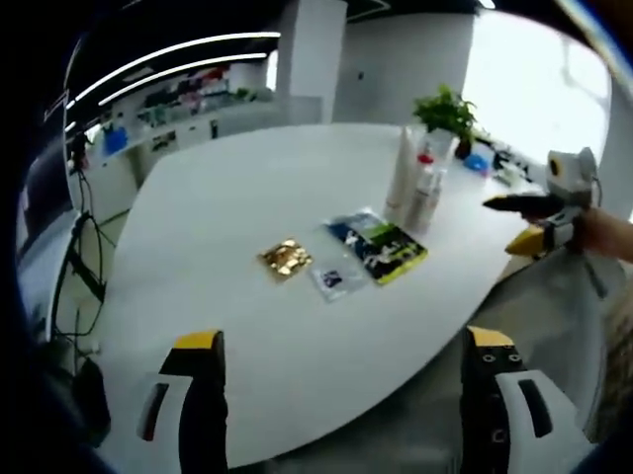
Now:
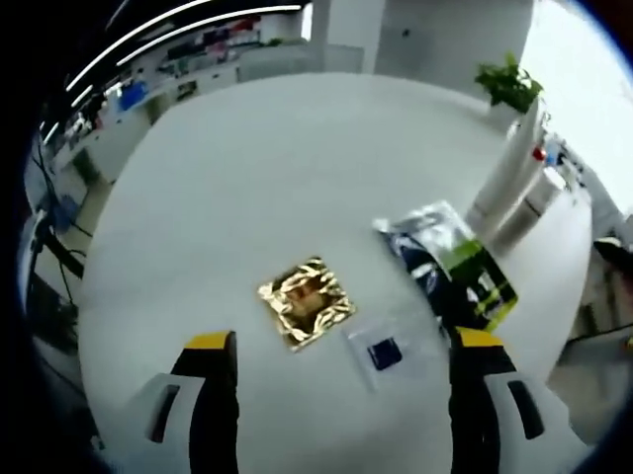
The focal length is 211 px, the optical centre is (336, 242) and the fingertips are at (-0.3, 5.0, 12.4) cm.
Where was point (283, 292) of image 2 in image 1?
[272, 255]
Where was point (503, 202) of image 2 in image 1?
[404, 196]
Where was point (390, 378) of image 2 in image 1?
[336, 292]
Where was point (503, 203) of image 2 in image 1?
[405, 196]
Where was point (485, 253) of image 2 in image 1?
[397, 230]
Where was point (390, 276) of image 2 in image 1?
[335, 247]
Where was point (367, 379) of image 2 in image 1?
[323, 292]
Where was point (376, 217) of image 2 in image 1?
[324, 218]
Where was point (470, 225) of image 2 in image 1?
[386, 217]
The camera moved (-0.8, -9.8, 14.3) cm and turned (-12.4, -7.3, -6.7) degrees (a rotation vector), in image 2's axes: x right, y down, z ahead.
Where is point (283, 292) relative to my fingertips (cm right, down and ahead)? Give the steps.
In image 1: (272, 255)
Lens distortion: small
With the camera's turn undone = (272, 255) rotated by (12.4, 7.3, 6.7) degrees = (301, 203)
Disparity in y = 203 - 292 = -89 px
Pixels from centre = 203 - 242 = -39 px
Depth = (focal length * move down - pixels from centre * move ahead) / disparity = (211 * (-9.8) - (-39) * 14.3) / (-89) = (-2067.8 - (-557.7)) / (-89) = -1510.1 / (-89) = 17.0 cm
Right of the camera ≈ -4.5 cm
Down from the camera ≈ 4.2 cm
From the fingertips = (right, down, depth) - fingertips = (-4.5, 4.2, 17.0) - (-0.3, 5.0, 12.4) = (-4.2, -0.8, 4.6) cm
Between the fingers? no
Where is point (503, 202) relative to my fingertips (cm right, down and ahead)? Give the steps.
In image 1: (404, 196)
Lens distortion: too large to triangulate
Depth ≈ 17.7 cm
Right of the camera ≈ 18.7 cm
Down from the camera ≈ -4.5 cm
From the fingertips = (right, down, depth) - fingertips = (18.7, -4.5, 17.7) - (-0.3, 5.0, 12.4) = (19.0, -9.5, 5.3) cm
Between the fingers? no
